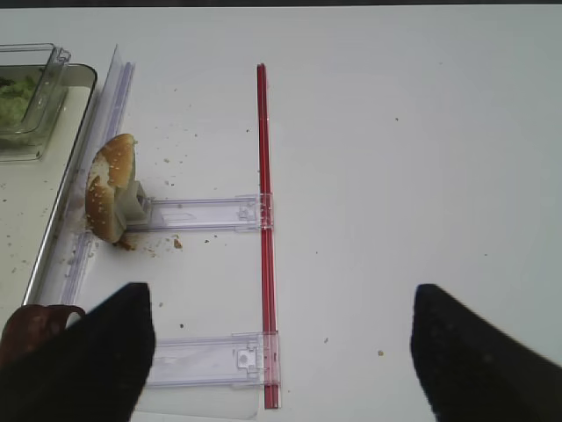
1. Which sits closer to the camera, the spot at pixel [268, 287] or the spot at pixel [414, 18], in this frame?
the spot at pixel [268, 287]
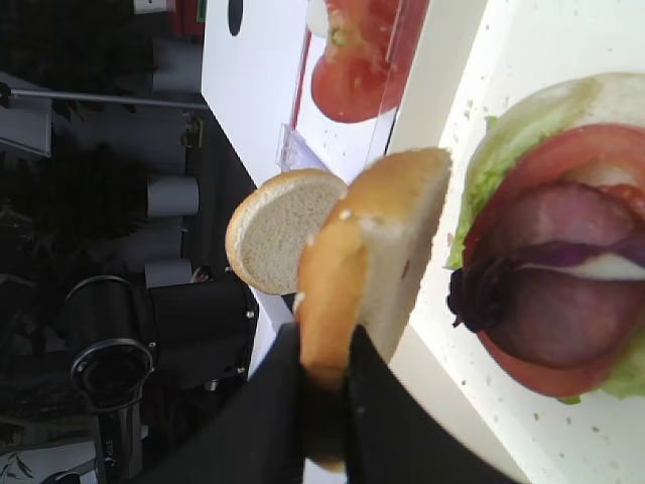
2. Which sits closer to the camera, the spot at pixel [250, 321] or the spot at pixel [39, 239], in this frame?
the spot at pixel [250, 321]
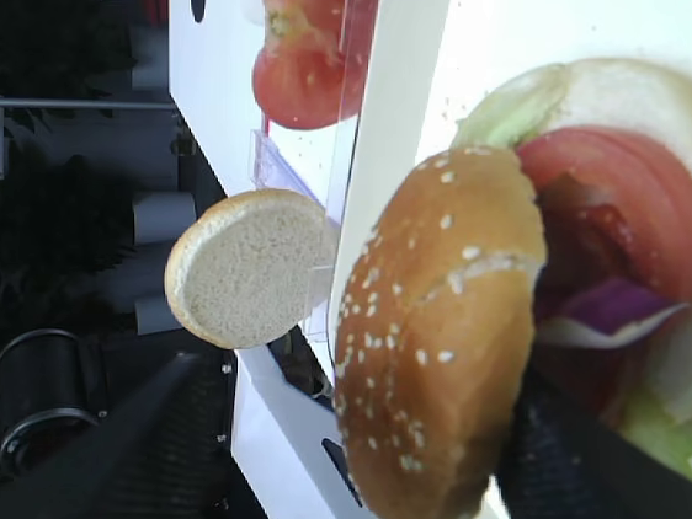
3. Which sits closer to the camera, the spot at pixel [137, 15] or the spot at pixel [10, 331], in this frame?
the spot at pixel [137, 15]
